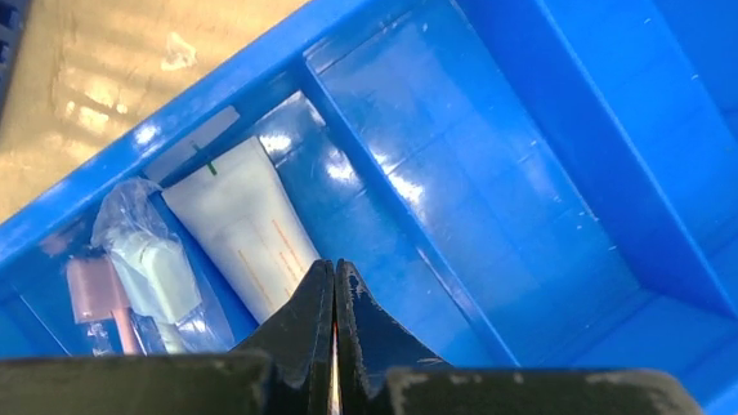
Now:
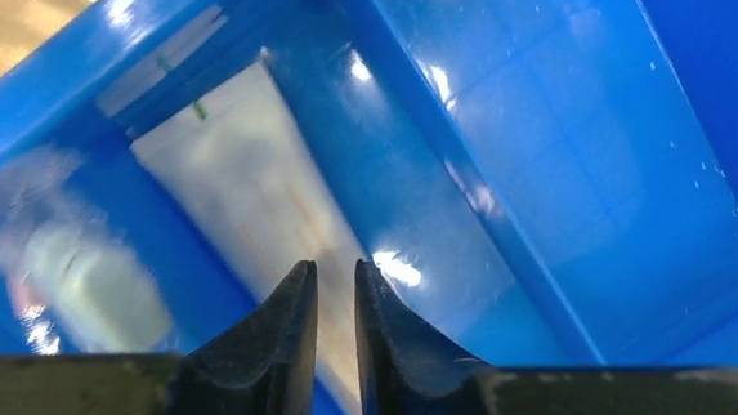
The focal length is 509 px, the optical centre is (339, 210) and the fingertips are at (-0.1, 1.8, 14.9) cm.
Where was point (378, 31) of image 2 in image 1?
[337, 122]
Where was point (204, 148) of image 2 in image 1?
[214, 196]
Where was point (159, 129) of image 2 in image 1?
[183, 182]
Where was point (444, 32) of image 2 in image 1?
[386, 123]
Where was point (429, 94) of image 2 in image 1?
[375, 163]
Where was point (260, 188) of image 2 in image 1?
[254, 224]
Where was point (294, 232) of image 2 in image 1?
[278, 256]
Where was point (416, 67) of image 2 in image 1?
[364, 146]
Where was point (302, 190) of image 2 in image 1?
[284, 226]
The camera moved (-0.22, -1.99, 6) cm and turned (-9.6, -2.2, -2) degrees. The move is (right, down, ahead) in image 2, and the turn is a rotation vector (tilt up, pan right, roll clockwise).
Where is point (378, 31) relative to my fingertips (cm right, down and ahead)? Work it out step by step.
Match in image 1: (337, 122)
Lens distortion: small
With the camera's turn undone = (337, 122) rotated by (9.6, 2.2, 2) degrees = (362, 31)
Parallax in x = 362 - 378 = -16 px
Pixels from centre = 362 - 339 = 23 px
Depth = (focal length * move right - pixels from centre * move ahead) / parallax = (509 * (-0.22) - 23 * 6) / (-16) = (-111.98 - 138) / (-16) = -249.98 / (-16) = 15.6 cm
Right of the camera = (x - centre x) * depth / focal length = (378 - 339) * 15.6 / 509 = 1.2 cm
Down from the camera = (y - centre y) * depth / focal length = (31 - 210) * 15.6 / 509 = -5.5 cm
From the fingertips = (right, down, depth) - fingertips = (1.2, -5.5, 15.6) - (-0.1, 1.8, 14.9) = (1.3, -7.3, 0.7) cm
Would closing now pinch that exact spot? no
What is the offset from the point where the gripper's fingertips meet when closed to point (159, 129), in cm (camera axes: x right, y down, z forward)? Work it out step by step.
Match in image 1: (183, 182)
Lens distortion: small
With the camera's turn undone = (183, 182) rotated by (9.6, 2.2, 2) degrees = (203, 90)
Parallax in x = 203 - 159 = 44 px
Pixels from centre = 203 - 339 = -136 px
Depth = (focal length * move right - pixels from centre * move ahead) / parallax = (509 * (-0.22) - (-136) * 6) / 44 = (-111.98 - (-816)) / 44 = 704.02 / 44 = 16.0 cm
Right of the camera = (x - centre x) * depth / focal length = (159 - 339) * 16.0 / 509 = -5.7 cm
Down from the camera = (y - centre y) * depth / focal length = (129 - 210) * 16.0 / 509 = -2.5 cm
From the fingertips = (right, down, depth) - fingertips = (-5.7, -2.5, 16.0) - (-0.1, 1.8, 14.9) = (-5.6, -4.3, 1.1) cm
Would closing now pinch that exact spot? no
